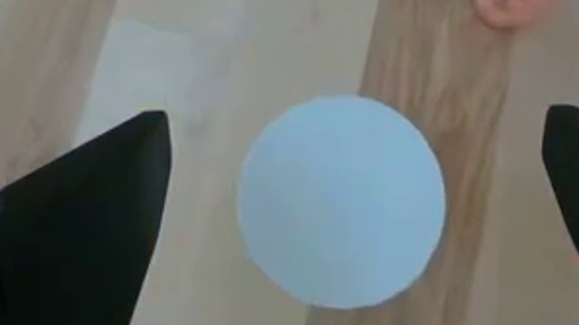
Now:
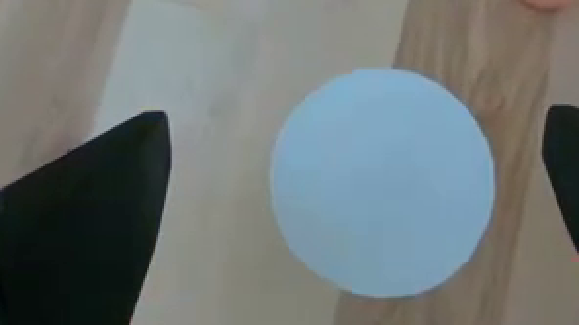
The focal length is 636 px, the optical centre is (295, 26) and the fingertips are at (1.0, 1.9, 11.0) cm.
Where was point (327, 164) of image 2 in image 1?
[289, 186]
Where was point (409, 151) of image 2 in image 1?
[365, 174]
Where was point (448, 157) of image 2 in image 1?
[401, 179]
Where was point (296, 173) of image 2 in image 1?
[263, 193]
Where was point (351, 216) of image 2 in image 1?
[311, 234]
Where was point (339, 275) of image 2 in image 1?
[303, 288]
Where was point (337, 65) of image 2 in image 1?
[305, 88]
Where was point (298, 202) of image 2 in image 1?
[264, 220]
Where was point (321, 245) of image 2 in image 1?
[284, 262]
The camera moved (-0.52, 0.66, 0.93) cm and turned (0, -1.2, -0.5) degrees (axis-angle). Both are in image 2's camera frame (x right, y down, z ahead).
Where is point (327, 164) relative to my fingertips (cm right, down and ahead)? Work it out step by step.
In image 1: (289, 186)
Lens distortion: small
Corrected for the turn = (289, 186) rotated by (0, 1.2, 0.5) degrees = (301, 186)
Shift in x = 301 - 327 = -26 px
Pixels from centre = 301 - 295 = 6 px
Depth = (focal length · move right - pixels from centre · move ahead) / shift = (636 · (-0.52) - 6 · 0.93) / (-26) = (-330.72 - 5.58) / (-26) = -336.3 / (-26) = 12.9 cm
Right of the camera = (x - centre x) · depth / focal length = (327 - 295) · 12.9 / 636 = 0.6 cm
Down from the camera = (y - centre y) · depth / focal length = (164 - 26) · 12.9 / 636 = 2.8 cm
Offset = (right, down, depth) - fingertips = (0.6, 2.8, 12.9) - (1.0, 1.9, 11.0) = (-0.4, 0.9, 1.9) cm
If I closed now, would that point be between the fingertips? no
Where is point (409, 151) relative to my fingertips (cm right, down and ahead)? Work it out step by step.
In image 1: (365, 174)
Lens distortion: small
Corrected for the turn = (365, 174) rotated by (0, 1.2, 0.5) degrees = (377, 175)
Shift in x = 377 - 409 = -32 px
Pixels from centre = 377 - 295 = 82 px
Depth = (focal length · move right - pixels from centre · move ahead) / shift = (636 · (-0.52) - 82 · 0.93) / (-32) = (-330.72 - 76.26) / (-32) = -406.98 / (-32) = 12.7 cm
Right of the camera = (x - centre x) · depth / focal length = (409 - 295) · 12.7 / 636 = 2.3 cm
Down from the camera = (y - centre y) · depth / focal length = (151 - 26) · 12.7 / 636 = 2.5 cm
Offset = (right, down, depth) - fingertips = (2.3, 2.5, 12.7) - (1.0, 1.9, 11.0) = (1.3, 0.6, 1.7) cm
If I closed now, would that point be between the fingertips? maybe
